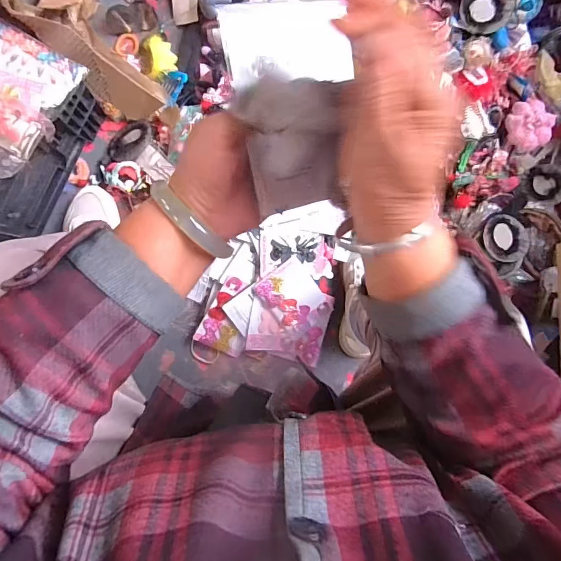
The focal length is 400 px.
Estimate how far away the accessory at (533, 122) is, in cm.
81.2
